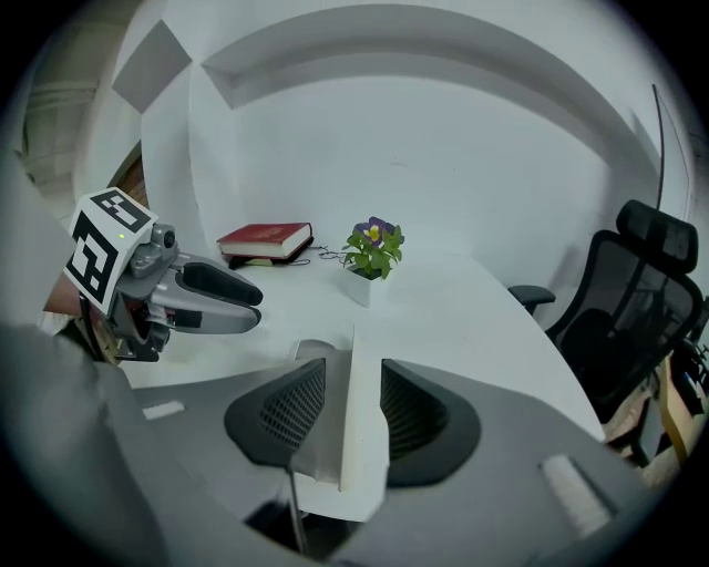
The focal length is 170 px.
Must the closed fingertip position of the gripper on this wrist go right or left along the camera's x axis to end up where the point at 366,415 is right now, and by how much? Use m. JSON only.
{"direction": "right", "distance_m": 0.021}

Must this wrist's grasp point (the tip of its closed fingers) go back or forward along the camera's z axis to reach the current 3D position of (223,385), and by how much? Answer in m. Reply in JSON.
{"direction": "back", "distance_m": 0.051}

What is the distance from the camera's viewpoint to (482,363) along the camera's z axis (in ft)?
0.61

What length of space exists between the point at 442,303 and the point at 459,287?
9.0cm

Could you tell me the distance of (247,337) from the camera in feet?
0.79

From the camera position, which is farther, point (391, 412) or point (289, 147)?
point (289, 147)

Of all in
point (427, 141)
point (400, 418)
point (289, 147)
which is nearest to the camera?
point (400, 418)

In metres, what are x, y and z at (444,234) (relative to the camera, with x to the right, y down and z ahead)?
(0.297, -0.150, 0.494)

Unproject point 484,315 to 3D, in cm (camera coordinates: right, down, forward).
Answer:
(25.1, 6.7, 26.8)

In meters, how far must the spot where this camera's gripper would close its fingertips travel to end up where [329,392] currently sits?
0.10

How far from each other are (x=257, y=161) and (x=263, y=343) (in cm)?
57.5

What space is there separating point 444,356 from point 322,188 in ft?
1.73

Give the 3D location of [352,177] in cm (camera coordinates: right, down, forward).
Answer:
(-0.1, -30.6, 45.3)

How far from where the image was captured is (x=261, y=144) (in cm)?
41.7

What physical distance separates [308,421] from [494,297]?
1.376 ft

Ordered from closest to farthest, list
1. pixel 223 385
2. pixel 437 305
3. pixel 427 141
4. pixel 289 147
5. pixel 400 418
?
pixel 223 385 < pixel 400 418 < pixel 437 305 < pixel 427 141 < pixel 289 147

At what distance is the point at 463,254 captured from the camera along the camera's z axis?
0.51 meters

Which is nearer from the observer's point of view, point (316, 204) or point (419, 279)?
point (419, 279)

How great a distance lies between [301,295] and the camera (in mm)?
348

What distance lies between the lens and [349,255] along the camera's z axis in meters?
0.29

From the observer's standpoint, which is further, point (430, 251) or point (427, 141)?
point (430, 251)

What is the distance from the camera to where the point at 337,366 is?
8.02 inches

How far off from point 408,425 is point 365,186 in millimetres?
531

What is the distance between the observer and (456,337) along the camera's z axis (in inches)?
9.15

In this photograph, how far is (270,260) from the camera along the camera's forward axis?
45.9 cm

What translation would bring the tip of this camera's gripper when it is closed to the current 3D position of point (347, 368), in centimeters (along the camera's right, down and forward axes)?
(-0.1, 6.1, 9.5)
